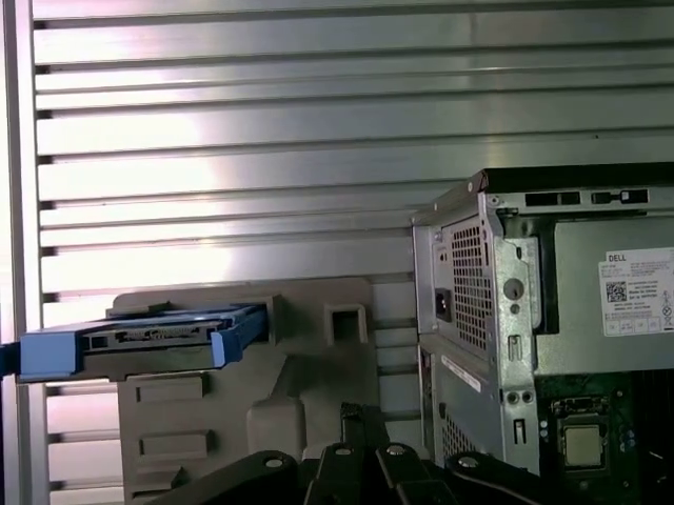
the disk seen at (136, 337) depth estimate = 20.4 cm
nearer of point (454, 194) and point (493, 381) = point (493, 381)
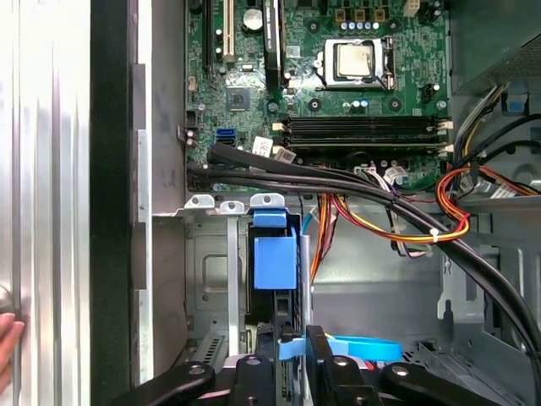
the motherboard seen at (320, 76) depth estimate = 30.8 cm
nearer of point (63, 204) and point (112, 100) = point (112, 100)
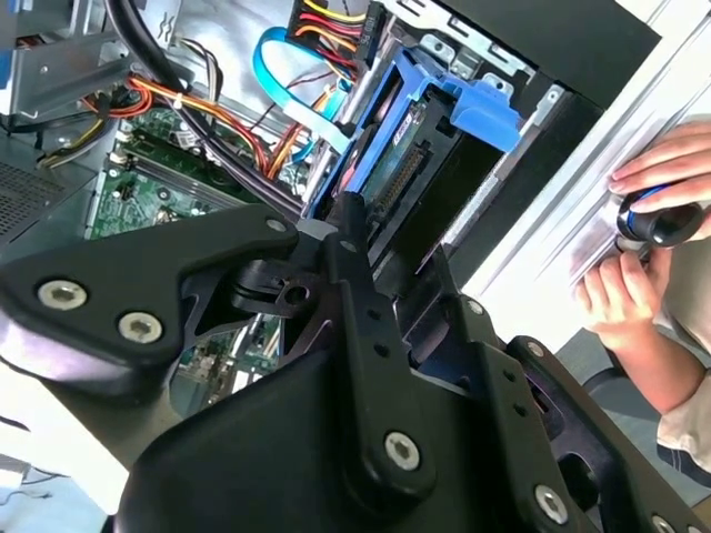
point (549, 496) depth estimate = 6.9 cm
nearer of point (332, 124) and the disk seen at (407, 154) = the disk seen at (407, 154)
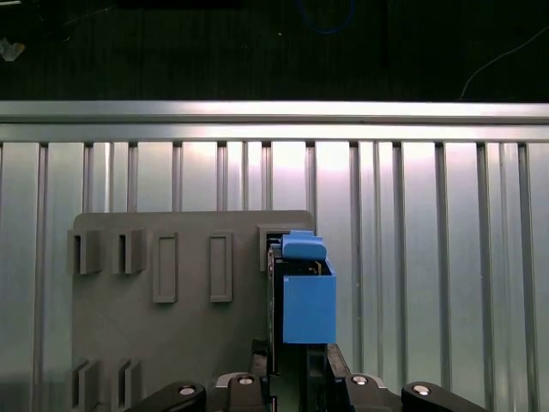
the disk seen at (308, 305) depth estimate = 12.4 cm
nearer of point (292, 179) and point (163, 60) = point (292, 179)
